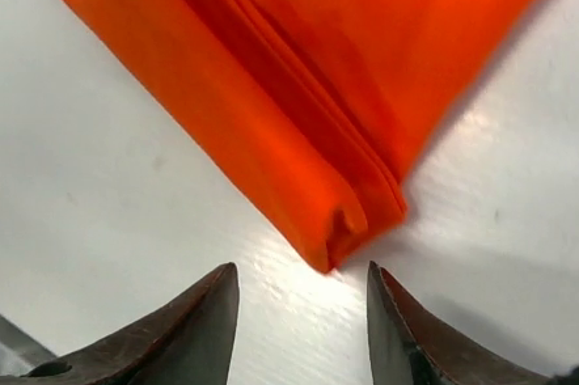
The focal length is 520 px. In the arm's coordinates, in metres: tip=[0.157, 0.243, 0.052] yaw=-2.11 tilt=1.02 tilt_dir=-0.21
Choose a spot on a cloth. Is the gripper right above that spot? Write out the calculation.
Cloth: at (309, 36)
Spot straight below the gripper: (361, 273)
Error right in the image ≈ -0.017 m
Error up in the image ≈ 0.089 m
Image right, in the arm's axes = (cos(yaw), sin(yaw)) = (cos(-2.11), sin(-2.11)) = (-0.513, -0.858)
Image up, in the arm's axes = (-sin(yaw), cos(yaw)) = (0.858, -0.513)
Move = error right * image right + error up * image up = -0.017 * (-0.513, -0.858) + 0.089 * (0.858, -0.513) = (0.085, -0.031) m
Goal = tip + move = (0.157, 0.243) + (0.085, -0.031) = (0.242, 0.212) m
Length of the move = sqrt(0.085^2 + (-0.031)^2) = 0.090 m
Lined up (within 0.02 m)? 0.090 >= 0.02, so no
